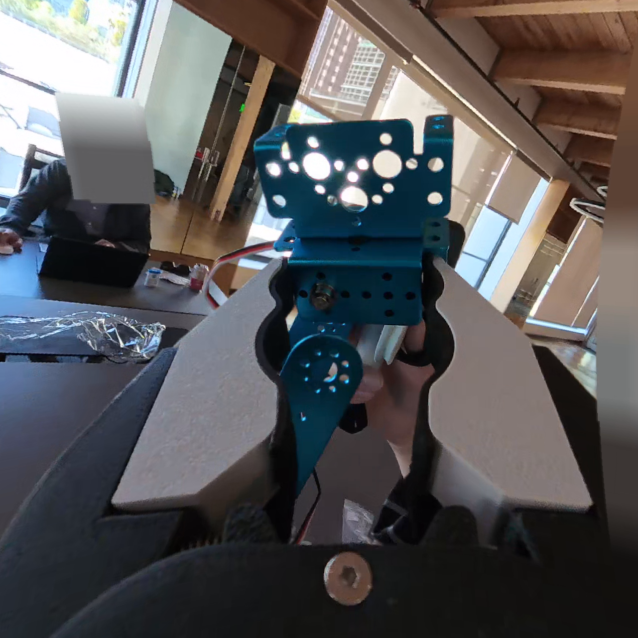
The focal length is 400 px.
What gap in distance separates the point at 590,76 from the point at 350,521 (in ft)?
15.35

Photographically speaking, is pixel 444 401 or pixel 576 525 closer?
pixel 576 525

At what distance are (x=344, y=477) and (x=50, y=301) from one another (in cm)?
51.7

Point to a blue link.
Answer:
(321, 382)

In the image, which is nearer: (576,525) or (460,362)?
(576,525)

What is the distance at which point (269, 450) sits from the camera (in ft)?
0.24

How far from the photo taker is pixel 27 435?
1.436 ft

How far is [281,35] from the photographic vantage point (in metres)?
3.04

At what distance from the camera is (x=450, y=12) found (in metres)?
3.39

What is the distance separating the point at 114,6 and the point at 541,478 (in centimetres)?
374.7

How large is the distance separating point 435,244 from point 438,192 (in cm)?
2.0

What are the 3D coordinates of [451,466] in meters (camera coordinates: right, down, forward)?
(0.023, 0.025, 0.068)

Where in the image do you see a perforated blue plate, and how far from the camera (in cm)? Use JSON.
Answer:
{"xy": [348, 174], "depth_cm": 11.6}

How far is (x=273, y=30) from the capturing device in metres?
3.00

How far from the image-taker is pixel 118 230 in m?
2.17

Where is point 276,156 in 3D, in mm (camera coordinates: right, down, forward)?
(-11, -48, 117)

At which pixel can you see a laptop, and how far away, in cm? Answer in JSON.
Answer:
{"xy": [90, 265], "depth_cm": 160.7}

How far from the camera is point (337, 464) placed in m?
0.56

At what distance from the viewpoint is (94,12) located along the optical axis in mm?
2764
